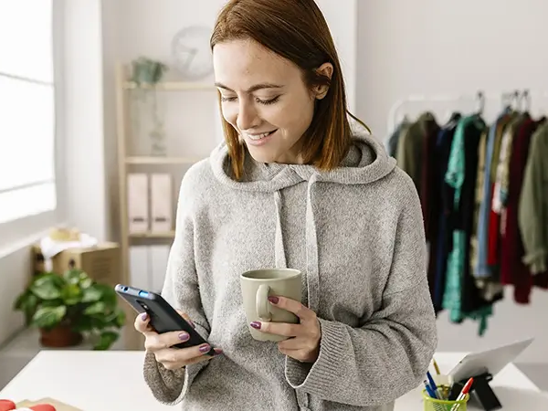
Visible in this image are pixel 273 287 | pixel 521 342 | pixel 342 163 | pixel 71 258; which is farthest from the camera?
pixel 71 258

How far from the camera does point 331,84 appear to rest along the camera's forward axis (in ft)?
3.56

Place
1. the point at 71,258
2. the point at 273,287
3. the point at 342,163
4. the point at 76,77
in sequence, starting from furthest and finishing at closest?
1. the point at 76,77
2. the point at 71,258
3. the point at 342,163
4. the point at 273,287

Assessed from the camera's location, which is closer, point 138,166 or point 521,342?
point 521,342

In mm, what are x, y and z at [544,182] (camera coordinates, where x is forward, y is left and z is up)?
(3230, -1215, 105)

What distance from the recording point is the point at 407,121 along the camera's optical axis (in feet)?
11.5

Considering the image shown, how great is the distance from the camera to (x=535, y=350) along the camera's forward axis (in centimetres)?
413

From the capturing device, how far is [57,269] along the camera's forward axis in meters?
2.95

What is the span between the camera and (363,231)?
107 cm

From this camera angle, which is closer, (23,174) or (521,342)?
(521,342)

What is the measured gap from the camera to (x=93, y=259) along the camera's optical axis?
297 centimetres

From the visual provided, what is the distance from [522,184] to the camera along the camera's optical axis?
3240 mm

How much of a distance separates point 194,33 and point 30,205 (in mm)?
1390

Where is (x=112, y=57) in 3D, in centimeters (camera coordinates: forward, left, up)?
(390, 88, 80)

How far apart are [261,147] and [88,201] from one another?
279 cm

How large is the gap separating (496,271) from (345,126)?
2.43 meters

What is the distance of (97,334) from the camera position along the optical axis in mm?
2806

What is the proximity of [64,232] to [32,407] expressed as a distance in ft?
6.05

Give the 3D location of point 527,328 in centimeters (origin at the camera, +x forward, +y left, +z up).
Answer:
(412, -145, -70)

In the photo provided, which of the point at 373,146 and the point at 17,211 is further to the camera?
the point at 17,211

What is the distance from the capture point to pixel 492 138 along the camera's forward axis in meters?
3.28

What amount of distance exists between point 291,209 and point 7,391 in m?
0.83

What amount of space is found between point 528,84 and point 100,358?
3.11 metres
